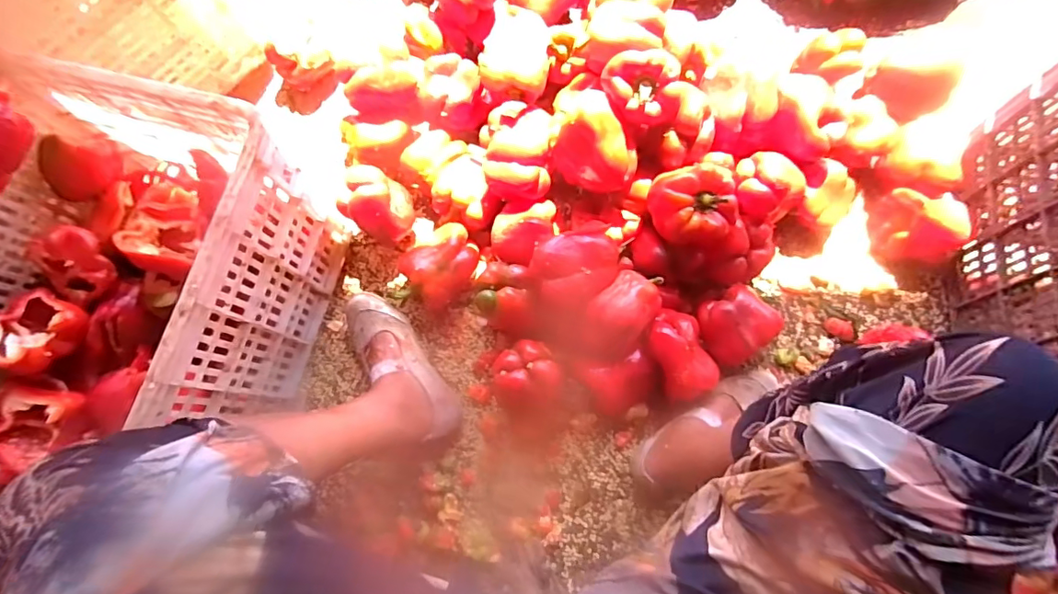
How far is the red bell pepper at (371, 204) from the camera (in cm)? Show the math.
Edge pixels: (344, 178), (412, 226)
True span ≈ 12.6 cm
Span in pixels = √((412 − 344)² + (226 − 178)²) = 83 px
Focal length ≈ 510 px
Distance = focal length × true span ÷ span in pixels = 510 × 12.6 ÷ 83 = 77.4 cm
